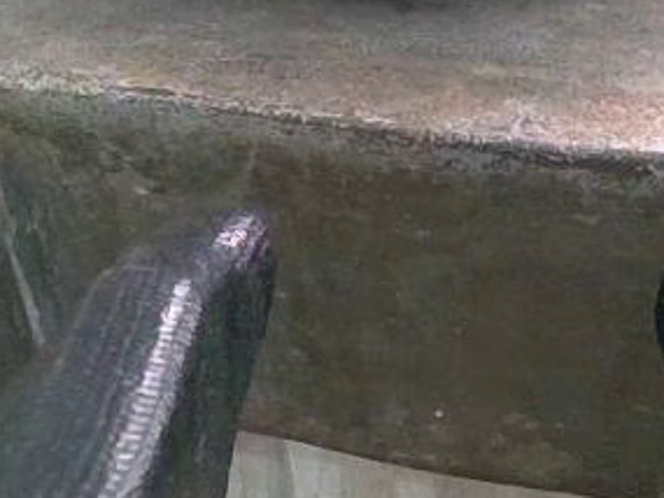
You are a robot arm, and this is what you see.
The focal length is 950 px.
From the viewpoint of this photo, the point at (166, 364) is 71 millimetres away.
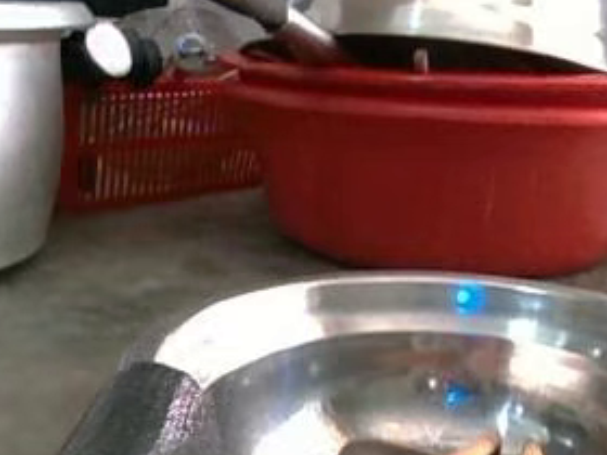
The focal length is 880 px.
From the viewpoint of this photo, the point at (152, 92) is 588 millimetres away.
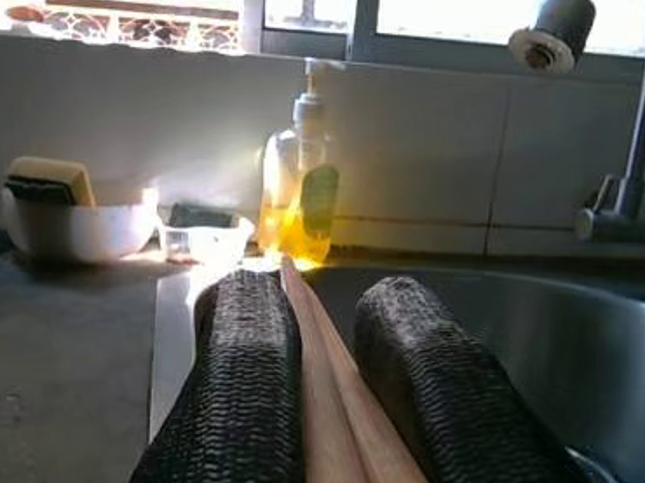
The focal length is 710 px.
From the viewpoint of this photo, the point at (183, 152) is 706 millimetres away.
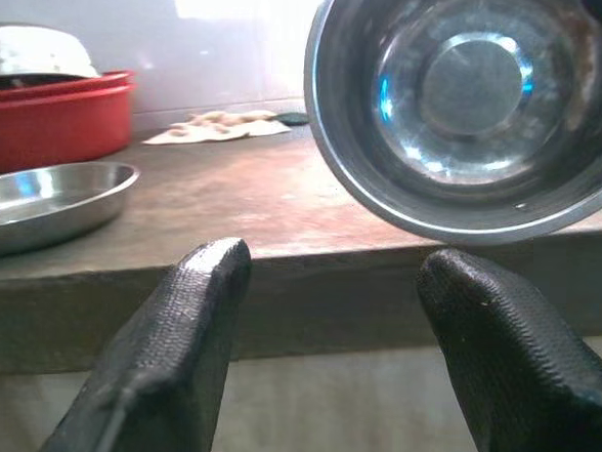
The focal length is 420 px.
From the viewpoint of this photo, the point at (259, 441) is 347 millimetres away.
